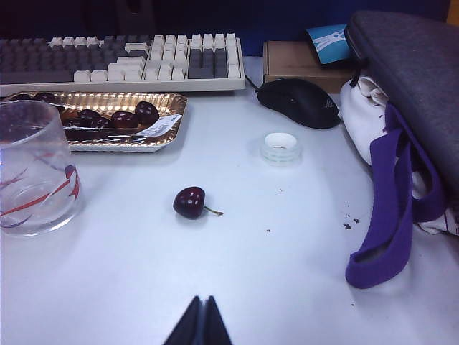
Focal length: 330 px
Q1. True or false: from the camera, it is false that the purple strap at (391, 215) is right of the black mouse at (301, 102)?
A1. False.

Q2. After swapping the purple strap at (391, 215) with the black mouse at (301, 102), is the black mouse at (301, 102) on the left or right side of the purple strap at (391, 215), as seen by the camera?
A2. Right.

